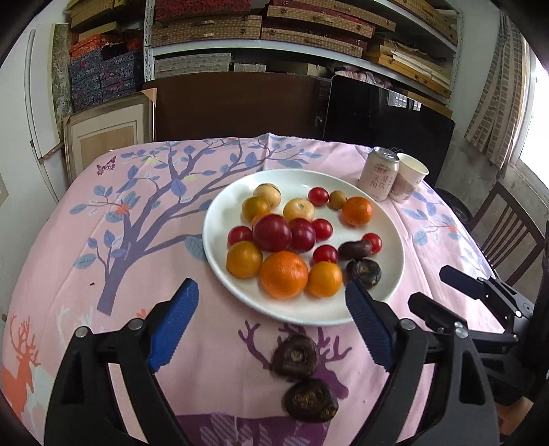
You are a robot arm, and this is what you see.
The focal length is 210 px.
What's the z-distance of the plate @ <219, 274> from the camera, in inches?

7.4

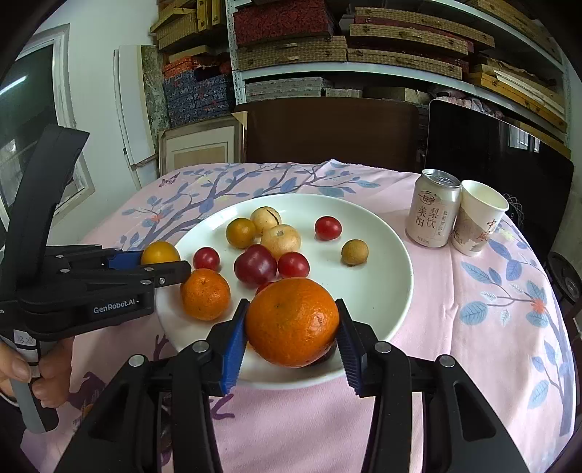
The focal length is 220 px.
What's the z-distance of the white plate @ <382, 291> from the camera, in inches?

7.6

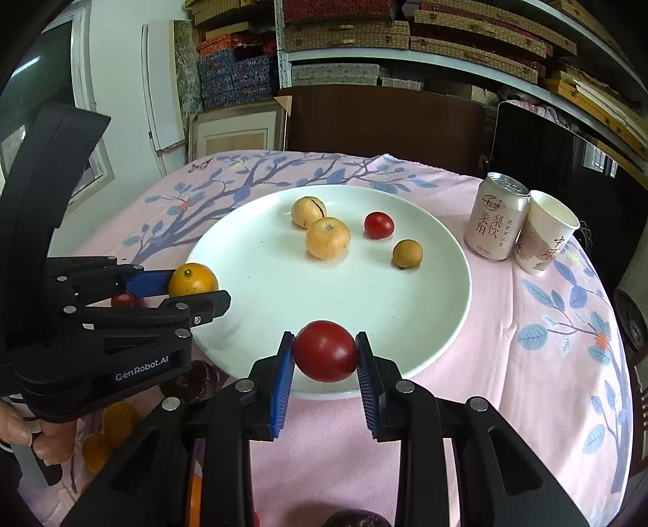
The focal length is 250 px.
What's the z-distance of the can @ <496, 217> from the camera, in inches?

8.3

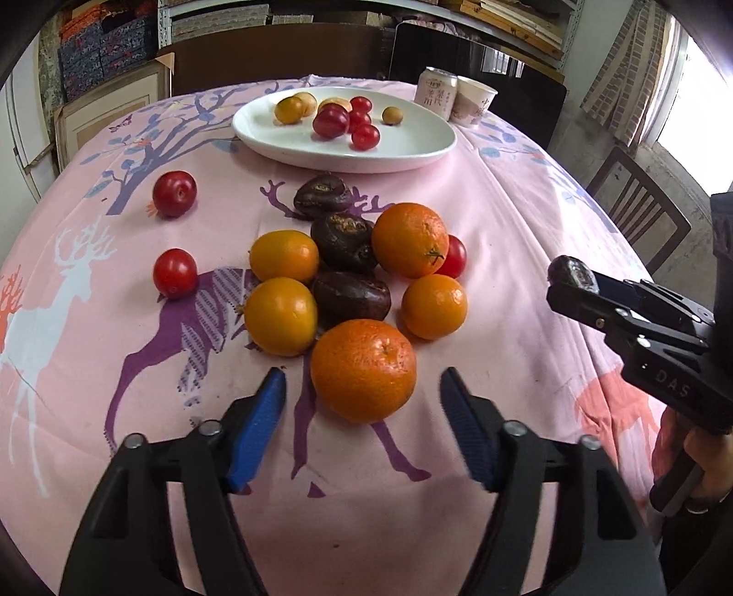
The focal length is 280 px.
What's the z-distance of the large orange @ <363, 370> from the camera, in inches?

4.1

